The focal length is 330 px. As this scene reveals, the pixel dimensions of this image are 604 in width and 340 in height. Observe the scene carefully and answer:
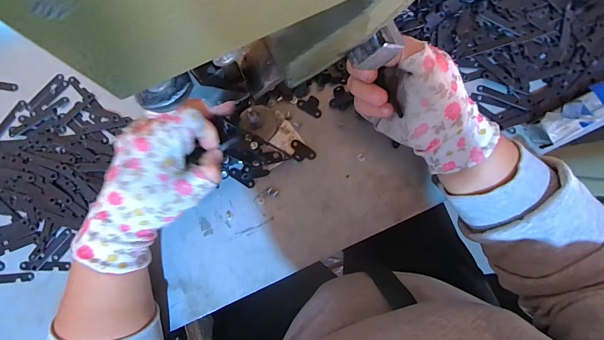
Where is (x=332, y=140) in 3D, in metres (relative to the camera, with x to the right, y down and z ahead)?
(0.032, -0.031, 0.349)

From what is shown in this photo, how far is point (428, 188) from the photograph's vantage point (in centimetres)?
34.4

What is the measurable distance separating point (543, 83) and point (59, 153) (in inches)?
20.24

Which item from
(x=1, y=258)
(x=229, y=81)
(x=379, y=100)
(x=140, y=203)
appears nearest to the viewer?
(x=229, y=81)

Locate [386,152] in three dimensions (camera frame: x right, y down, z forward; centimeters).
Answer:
(8.9, -1.8, 34.9)

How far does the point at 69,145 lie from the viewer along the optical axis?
1.117ft

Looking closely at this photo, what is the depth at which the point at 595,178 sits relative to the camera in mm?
845

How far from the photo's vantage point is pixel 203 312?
324 mm

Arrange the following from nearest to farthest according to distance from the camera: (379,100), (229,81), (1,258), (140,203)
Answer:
1. (229,81)
2. (140,203)
3. (379,100)
4. (1,258)

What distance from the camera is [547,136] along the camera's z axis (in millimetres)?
333

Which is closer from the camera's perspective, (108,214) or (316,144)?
(108,214)

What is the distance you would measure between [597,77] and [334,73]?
275mm

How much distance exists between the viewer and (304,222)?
0.34m

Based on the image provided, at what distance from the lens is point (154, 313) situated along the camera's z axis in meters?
0.29

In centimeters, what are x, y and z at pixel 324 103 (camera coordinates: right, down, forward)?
(2.4, -7.1, 35.7)

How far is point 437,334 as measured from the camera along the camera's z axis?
27.6cm

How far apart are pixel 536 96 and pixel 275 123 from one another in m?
0.27

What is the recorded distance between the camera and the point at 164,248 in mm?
331

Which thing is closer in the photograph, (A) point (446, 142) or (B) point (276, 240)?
(A) point (446, 142)

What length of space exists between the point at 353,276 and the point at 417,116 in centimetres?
27.0

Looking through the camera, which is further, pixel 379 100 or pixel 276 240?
pixel 276 240

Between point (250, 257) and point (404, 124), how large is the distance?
0.20 metres

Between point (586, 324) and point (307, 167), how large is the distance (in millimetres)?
264
